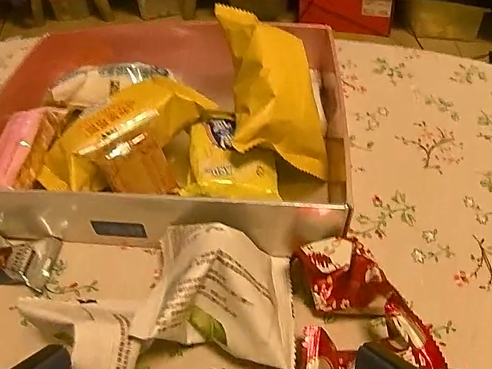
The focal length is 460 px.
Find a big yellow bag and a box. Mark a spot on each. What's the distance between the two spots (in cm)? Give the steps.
Big yellow bag: pixel (275, 94), depth ≈ 25.9 cm
Box: pixel (155, 220), depth ≈ 25.0 cm
Gap across the image ≈ 10.1 cm
Depth gap = 25.9 − 25.0 = 0.9 cm
Straight-line distance = √(gap across the image² + depth gap²) = √(10.1² + 0.9²) = 10.1 cm
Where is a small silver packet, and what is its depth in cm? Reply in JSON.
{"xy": [13, 261], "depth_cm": 25.9}
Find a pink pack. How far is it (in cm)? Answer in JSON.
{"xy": [7, 156], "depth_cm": 28.8}
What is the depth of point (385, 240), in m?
0.27
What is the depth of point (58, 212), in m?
0.26
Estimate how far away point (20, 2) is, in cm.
112.6
